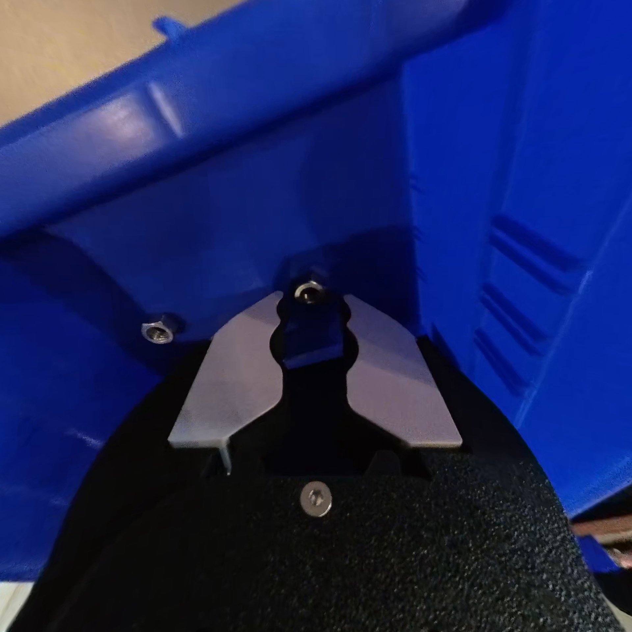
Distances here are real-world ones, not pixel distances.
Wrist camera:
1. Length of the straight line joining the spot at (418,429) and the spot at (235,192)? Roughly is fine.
11 cm
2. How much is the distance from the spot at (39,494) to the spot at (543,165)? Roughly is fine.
21 cm
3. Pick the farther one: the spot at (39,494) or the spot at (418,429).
The spot at (39,494)
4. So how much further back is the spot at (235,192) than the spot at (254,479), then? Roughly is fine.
6 cm
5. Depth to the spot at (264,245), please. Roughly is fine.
12 cm
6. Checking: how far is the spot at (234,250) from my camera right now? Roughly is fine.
13 cm
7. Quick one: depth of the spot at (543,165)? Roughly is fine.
5 cm
